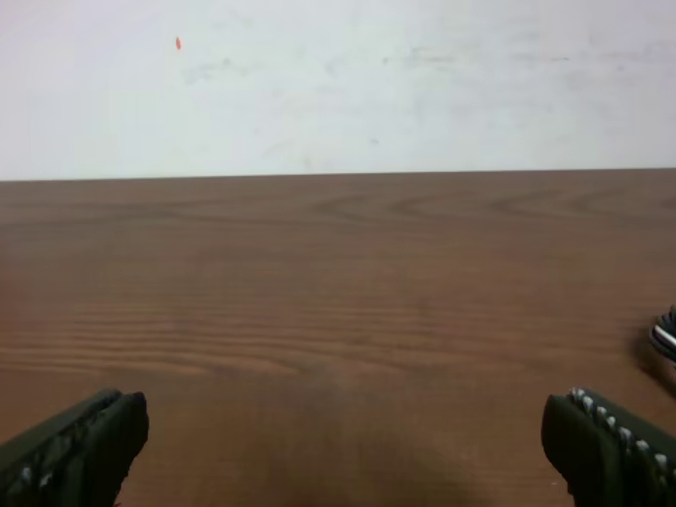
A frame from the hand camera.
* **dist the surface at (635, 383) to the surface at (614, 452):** 27 cm.
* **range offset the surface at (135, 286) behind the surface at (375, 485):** 16 cm.
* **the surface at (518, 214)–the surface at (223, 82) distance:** 38 cm.
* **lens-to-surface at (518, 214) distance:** 50 cm.
